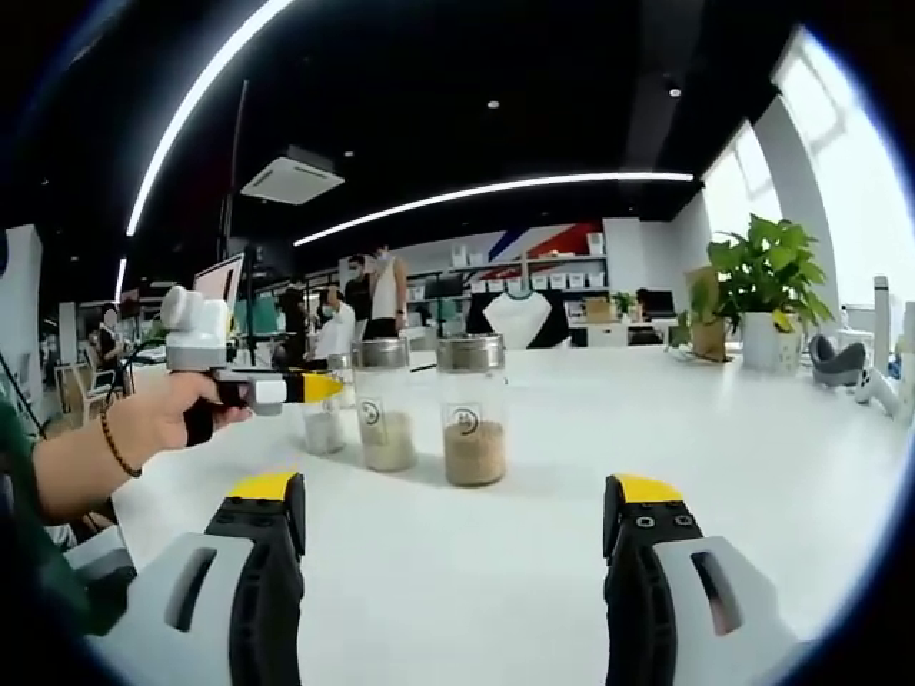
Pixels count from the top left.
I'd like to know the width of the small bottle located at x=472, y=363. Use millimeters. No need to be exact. Approx. 48 mm
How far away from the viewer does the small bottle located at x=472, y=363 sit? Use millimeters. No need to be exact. Approx. 219 mm
